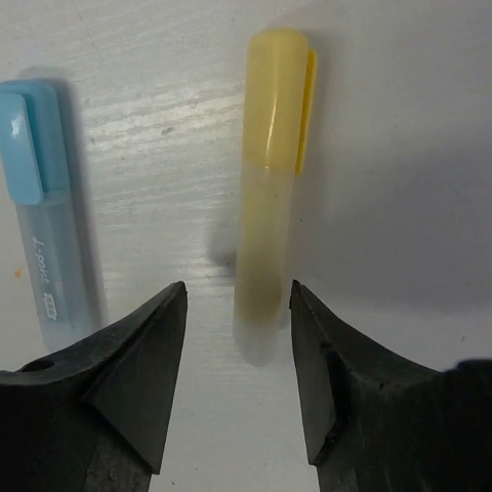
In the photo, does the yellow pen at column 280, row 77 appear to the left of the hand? No
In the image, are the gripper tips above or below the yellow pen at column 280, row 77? Below
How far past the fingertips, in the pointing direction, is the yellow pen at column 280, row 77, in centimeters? 3.3 cm
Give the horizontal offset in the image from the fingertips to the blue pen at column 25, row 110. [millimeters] Left by 75 mm
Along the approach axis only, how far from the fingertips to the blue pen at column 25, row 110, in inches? 1.8 in
